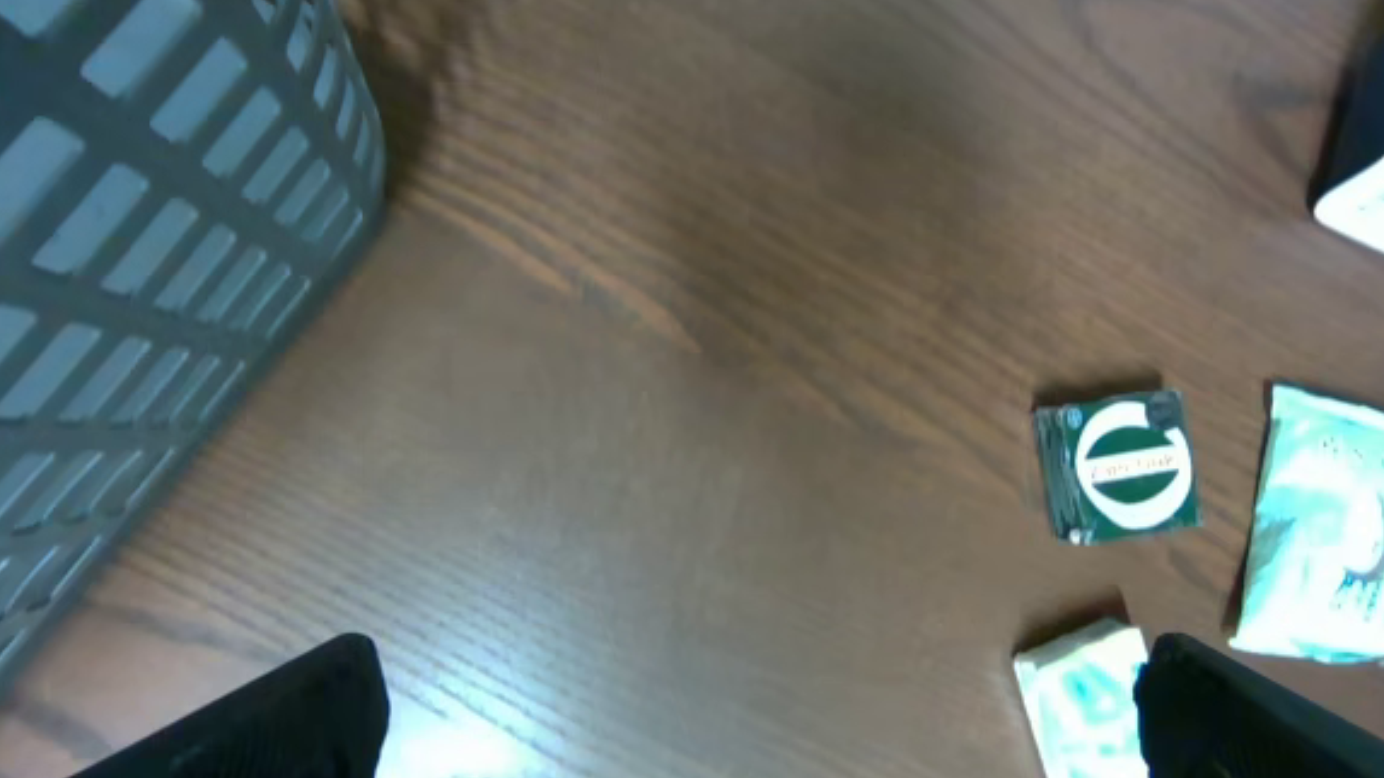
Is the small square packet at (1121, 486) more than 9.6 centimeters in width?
no
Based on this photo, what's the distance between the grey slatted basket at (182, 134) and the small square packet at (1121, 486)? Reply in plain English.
The direct distance between the grey slatted basket at (182, 134) and the small square packet at (1121, 486) works out to 35.1 centimeters.
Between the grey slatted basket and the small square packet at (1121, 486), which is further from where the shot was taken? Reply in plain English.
Of the small square packet at (1121, 486) and the grey slatted basket, the camera is farther from the small square packet.
